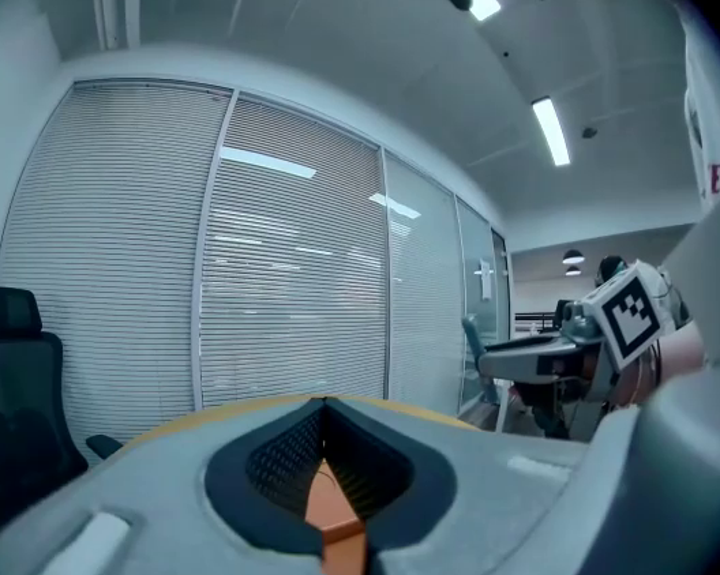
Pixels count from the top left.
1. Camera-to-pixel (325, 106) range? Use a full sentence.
Pixel (325, 106) lies at roughly 1.23m from the camera.
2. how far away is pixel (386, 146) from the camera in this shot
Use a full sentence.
From the viewpoint of this photo, pixel (386, 146) is 1.53m away.
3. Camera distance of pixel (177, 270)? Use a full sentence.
The depth of pixel (177, 270) is 0.66m.
